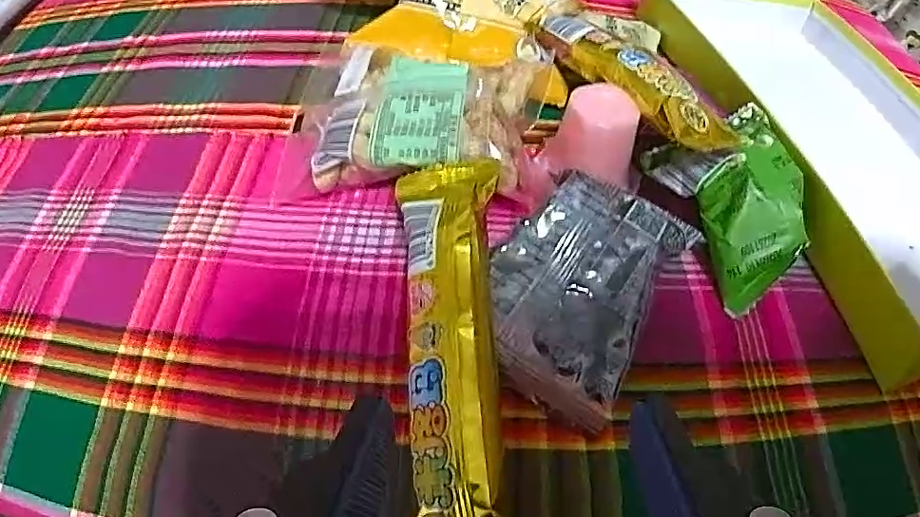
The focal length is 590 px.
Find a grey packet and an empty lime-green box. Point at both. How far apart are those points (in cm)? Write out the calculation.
Grey packet: pixel (576, 298), depth ≈ 18.7 cm
Empty lime-green box: pixel (882, 184), depth ≈ 27.1 cm
Difference in the image plane ≈ 19.2 cm
Depth difference = 27.1 − 18.7 = 8.4 cm
Distance = √(difference in the image plane² + depth difference²) = √(19.2² + 8.4²) = 21.0 cm
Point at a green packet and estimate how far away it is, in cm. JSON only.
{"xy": [756, 220], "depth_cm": 20.3}
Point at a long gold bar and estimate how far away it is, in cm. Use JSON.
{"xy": [453, 382], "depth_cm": 15.3}
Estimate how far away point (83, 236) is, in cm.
19.7
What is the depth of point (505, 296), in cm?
18.9
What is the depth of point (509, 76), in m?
0.231
